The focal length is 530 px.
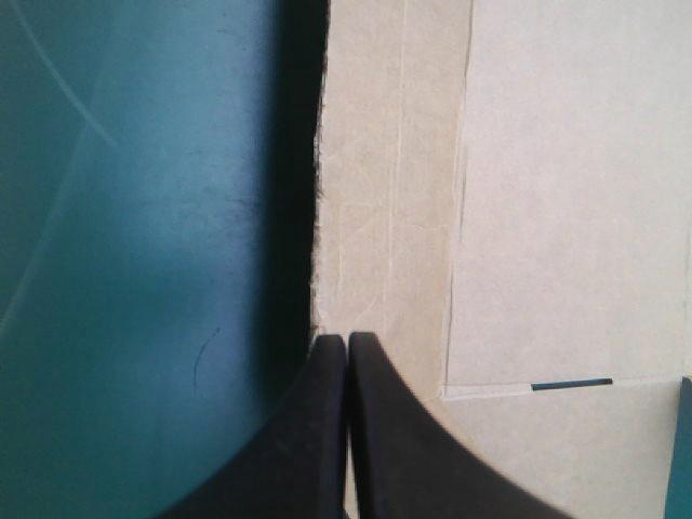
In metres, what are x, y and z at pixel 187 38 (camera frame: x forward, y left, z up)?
(0.206, 0.059, 0.075)

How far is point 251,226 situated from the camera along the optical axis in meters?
0.222

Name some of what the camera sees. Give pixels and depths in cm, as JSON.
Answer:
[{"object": "box", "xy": [541, 216], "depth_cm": 28.1}]

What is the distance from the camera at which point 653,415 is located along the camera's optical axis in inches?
12.75

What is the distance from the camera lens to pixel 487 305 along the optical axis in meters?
0.272

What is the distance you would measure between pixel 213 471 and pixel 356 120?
0.161m

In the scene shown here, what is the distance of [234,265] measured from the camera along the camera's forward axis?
22.0cm

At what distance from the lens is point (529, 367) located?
286 millimetres

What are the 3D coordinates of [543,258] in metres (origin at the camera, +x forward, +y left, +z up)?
(0.283, -0.106, -0.014)

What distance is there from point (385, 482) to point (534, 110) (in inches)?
9.67

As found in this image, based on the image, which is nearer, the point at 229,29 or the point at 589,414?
the point at 229,29

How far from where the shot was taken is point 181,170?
20.9cm

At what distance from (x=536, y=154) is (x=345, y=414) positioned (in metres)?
0.218

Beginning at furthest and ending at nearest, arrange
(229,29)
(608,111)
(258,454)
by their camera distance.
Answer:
(608,111), (229,29), (258,454)

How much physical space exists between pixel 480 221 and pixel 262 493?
0.725 ft

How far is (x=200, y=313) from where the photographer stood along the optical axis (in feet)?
0.713

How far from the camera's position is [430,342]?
0.856 feet

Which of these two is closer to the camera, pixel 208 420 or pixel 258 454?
pixel 258 454
